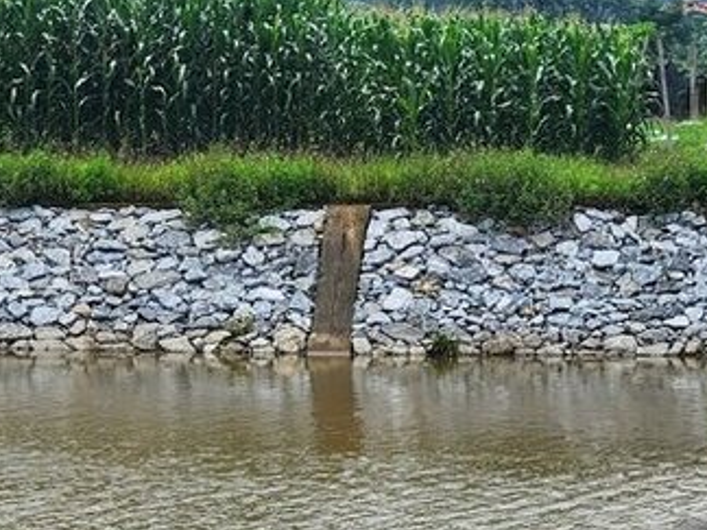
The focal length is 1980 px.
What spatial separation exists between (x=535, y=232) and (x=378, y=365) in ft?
8.73

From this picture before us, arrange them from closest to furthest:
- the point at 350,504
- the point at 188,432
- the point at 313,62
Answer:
the point at 350,504 < the point at 188,432 < the point at 313,62

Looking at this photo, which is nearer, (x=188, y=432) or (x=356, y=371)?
(x=188, y=432)

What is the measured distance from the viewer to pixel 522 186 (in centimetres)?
2205

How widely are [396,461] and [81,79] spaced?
1071 cm

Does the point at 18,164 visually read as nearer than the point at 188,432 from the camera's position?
No

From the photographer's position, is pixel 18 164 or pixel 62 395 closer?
pixel 62 395

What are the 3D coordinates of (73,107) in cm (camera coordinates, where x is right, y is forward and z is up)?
(-350, 2461, 196)

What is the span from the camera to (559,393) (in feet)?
61.4

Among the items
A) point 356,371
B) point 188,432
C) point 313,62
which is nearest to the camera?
point 188,432

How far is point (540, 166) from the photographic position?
22379 mm

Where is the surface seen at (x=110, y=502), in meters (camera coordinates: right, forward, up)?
(-1.69, 13.78, -1.64)

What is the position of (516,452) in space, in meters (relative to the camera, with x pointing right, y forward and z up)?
(1.28, 15.61, -1.47)

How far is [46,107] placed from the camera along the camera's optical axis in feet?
80.9

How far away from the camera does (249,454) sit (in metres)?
15.5

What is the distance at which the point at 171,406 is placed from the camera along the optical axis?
58.5ft

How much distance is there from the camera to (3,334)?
2122 centimetres

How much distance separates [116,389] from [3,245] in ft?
12.5

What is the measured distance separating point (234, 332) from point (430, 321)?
209cm

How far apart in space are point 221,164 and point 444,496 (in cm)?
935

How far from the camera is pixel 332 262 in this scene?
71.0 feet

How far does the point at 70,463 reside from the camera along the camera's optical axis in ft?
49.6

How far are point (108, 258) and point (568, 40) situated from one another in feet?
23.3
